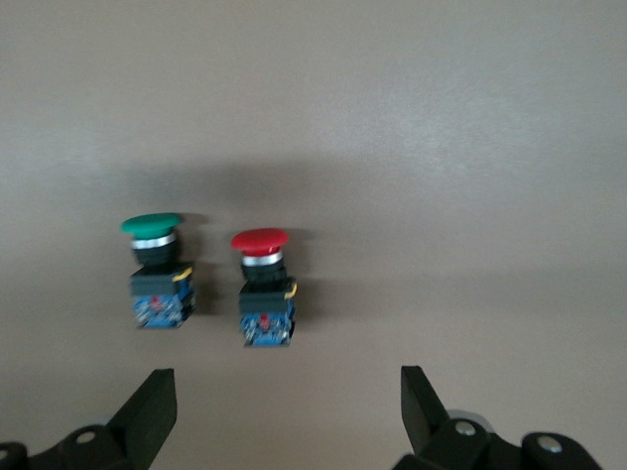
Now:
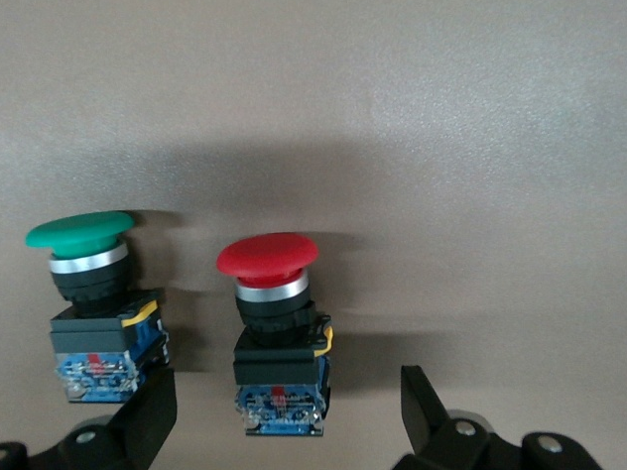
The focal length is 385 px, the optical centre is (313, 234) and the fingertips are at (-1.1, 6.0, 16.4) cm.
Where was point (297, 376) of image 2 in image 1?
[275, 308]
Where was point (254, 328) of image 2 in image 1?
[250, 282]
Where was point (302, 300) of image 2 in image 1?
[278, 266]
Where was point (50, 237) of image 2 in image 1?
[133, 226]
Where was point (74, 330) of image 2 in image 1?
[144, 282]
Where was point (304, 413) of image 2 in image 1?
[278, 331]
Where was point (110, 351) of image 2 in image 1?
[166, 294]
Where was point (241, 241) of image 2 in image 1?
[244, 232]
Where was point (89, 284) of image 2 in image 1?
[154, 255]
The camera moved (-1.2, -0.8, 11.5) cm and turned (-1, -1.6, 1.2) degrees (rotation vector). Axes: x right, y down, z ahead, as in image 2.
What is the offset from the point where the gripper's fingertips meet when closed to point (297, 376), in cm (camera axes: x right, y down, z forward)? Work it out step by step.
In image 1: (275, 308)
Lens distortion: small
Without the rotation = (275, 308) rotated by (1, 1.6, -1.2) degrees = (287, 302)
Disparity in y = 302 - 376 = -74 px
Pixels from centre = 302 - 234 = 68 px
Depth = (focal length · move down - pixels from centre · move ahead) / disparity = (385 · (-0.8) - 68 · 11.5) / (-74) = (-308 - 782) / (-74) = -1090 / (-74) = 14.7 cm
Right of the camera = (x - centre x) · depth / focal length = (297 - 313) · 14.7 / 385 = -0.6 cm
Down from the camera = (y - centre y) · depth / focal length = (376 - 234) · 14.7 / 385 = 5.4 cm
Offset = (right, down, depth) - fingertips = (-0.6, 5.4, 14.7) - (-1.1, 6.0, 16.4) = (0.5, -0.6, -1.7) cm
Between the fingers? yes
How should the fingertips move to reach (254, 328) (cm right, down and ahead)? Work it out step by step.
In image 1: (250, 282)
Lens distortion: small
Without the rotation = (250, 282) rotated by (1, 1.6, -1.2) degrees = (262, 276)
Disparity in y = 276 - 328 = -52 px
Pixels from centre = 276 - 234 = 42 px
Depth = (focal length · move down - pixels from centre · move ahead) / disparity = (385 · (-0.8) - 42 · 11.5) / (-52) = (-308 - 483) / (-52) = -791 / (-52) = 15.2 cm
Right of the camera = (x - centre x) · depth / focal length = (254 - 313) · 15.2 / 385 = -2.3 cm
Down from the camera = (y - centre y) · depth / focal length = (328 - 234) · 15.2 / 385 = 3.7 cm
Offset = (right, down, depth) - fingertips = (-2.3, 3.7, 15.2) - (-1.1, 6.0, 16.4) = (-1.2, -2.3, -1.2) cm
Between the fingers? no
